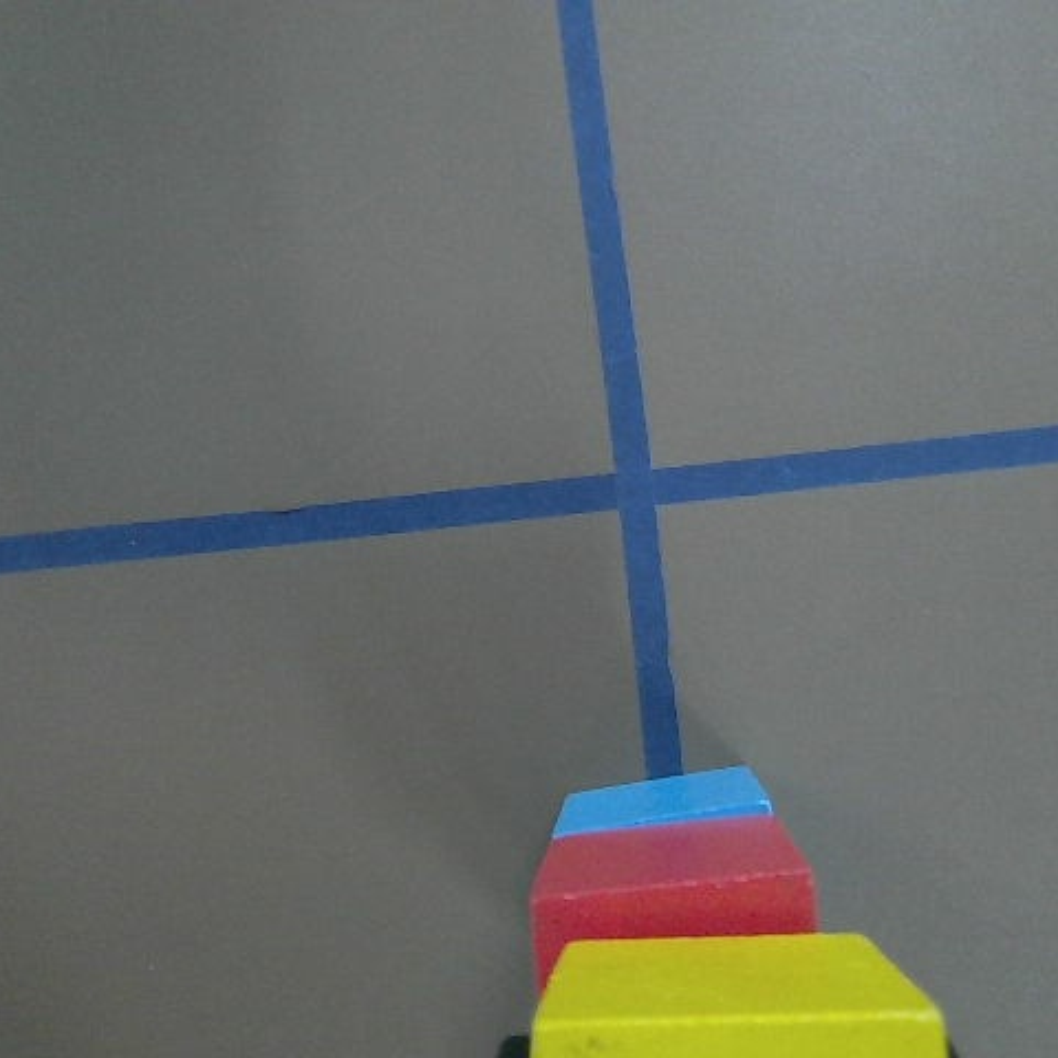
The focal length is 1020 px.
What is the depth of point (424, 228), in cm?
28.1
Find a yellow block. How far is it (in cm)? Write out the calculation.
Position in the image: (807, 992)
Opposite edges: (543, 996), (926, 996)
Size in pixels = 926 - 543 = 383 px
Actual size: about 5.3 cm
Distance from the camera = focal length * actual size / size in pixels = 1020 * 5.3 / 383 = 14.1 cm
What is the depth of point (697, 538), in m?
0.277
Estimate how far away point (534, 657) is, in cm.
27.6
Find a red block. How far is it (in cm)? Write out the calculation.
Position in the image: (713, 876)
Opposite edges: (533, 917), (804, 859)
Size in pixels = sqrt((804 - 533)^2 + (917 - 859)^2) = 277 px
Actual size: about 5.0 cm
Distance from the camera = focal length * actual size / size in pixels = 1020 * 5.0 / 277 = 18.4 cm
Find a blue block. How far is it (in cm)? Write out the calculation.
Position in the image: (728, 792)
Opposite edges: (562, 810), (764, 789)
Size in pixels = sqrt((764 - 562)^2 + (810 - 789)^2) = 203 px
Actual size: about 5.0 cm
Distance from the camera = focal length * actual size / size in pixels = 1020 * 5.0 / 203 = 25.1 cm
